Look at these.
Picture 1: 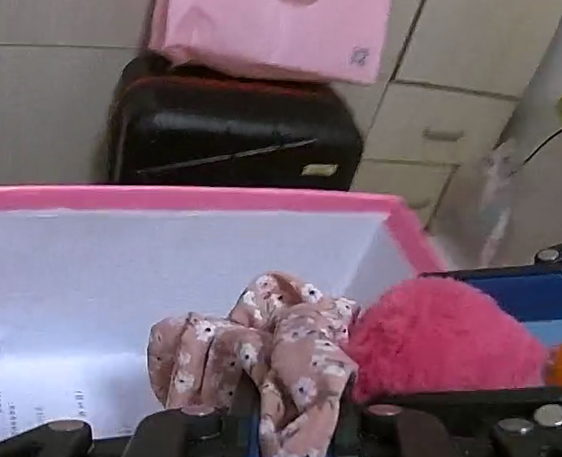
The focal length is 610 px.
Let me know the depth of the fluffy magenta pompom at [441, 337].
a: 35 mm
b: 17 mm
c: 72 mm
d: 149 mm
d
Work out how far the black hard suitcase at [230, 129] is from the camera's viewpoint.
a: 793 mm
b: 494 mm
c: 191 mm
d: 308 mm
a
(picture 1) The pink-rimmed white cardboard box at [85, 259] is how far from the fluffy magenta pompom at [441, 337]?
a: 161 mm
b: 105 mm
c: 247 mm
a
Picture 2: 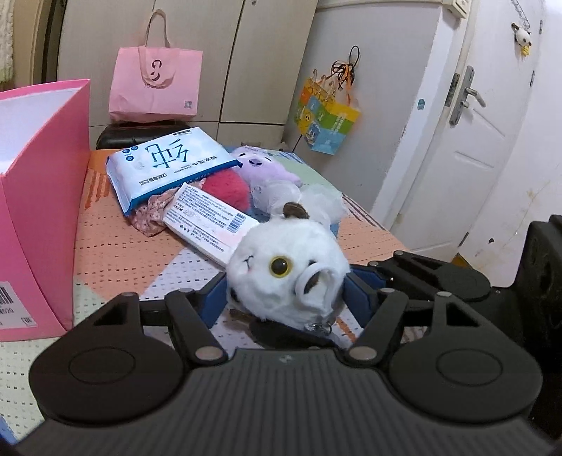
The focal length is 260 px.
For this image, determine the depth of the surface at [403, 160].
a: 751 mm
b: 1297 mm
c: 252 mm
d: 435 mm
a
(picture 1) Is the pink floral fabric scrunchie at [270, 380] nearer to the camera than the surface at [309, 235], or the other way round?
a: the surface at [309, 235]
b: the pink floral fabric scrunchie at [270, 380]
b
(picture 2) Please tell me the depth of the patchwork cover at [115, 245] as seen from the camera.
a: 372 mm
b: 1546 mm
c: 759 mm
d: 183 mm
d
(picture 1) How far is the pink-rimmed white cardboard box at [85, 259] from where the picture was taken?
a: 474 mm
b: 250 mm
b
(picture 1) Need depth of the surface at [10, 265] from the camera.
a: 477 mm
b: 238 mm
b
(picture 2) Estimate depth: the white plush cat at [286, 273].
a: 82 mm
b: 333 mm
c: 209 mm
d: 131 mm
d
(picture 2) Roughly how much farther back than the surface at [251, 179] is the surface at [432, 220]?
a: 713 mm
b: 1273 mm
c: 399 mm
a
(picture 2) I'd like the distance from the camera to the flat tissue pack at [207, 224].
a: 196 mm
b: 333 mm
a
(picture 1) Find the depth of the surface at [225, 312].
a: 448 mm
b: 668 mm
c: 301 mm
c
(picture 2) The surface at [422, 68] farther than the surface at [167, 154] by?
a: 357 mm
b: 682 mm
a
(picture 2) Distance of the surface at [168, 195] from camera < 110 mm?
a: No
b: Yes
a
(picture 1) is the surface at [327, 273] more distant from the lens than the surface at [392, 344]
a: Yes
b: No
a
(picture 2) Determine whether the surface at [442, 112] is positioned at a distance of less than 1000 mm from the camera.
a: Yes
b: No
a
